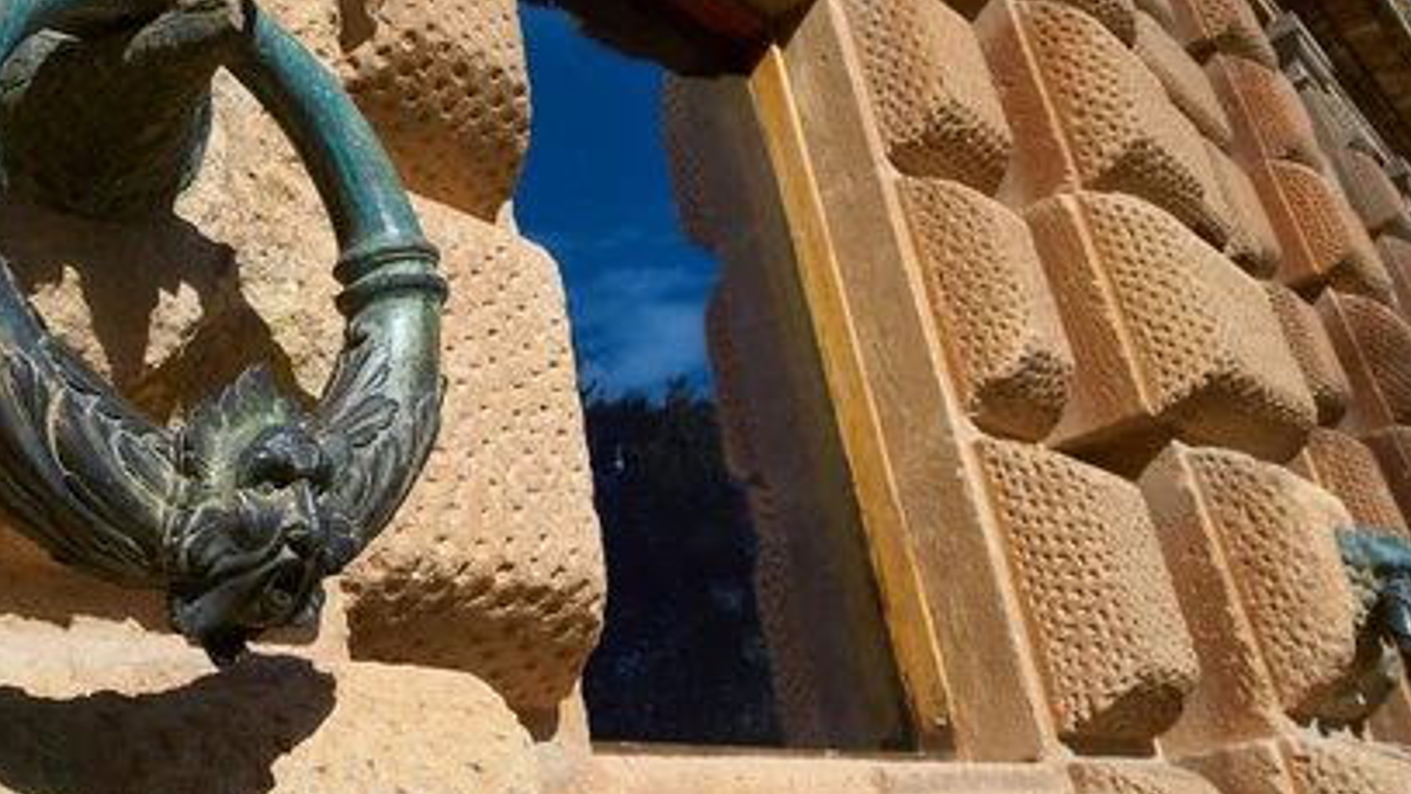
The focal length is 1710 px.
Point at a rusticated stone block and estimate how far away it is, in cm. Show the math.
Pixel: (494, 490)
Edge pixels: (483, 677), (507, 234)
Size in the image = √((507 - 483)² + (677 - 234)²) = 444 px
Physical size ≈ 47.0 cm
Depth = focal length · physical size / size in the image = 1710 · 47.0 / 444 = 181.0 cm
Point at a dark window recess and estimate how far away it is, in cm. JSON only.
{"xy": [691, 376], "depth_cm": 318.7}
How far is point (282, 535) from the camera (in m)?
1.054
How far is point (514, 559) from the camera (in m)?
1.776
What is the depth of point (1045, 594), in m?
3.039
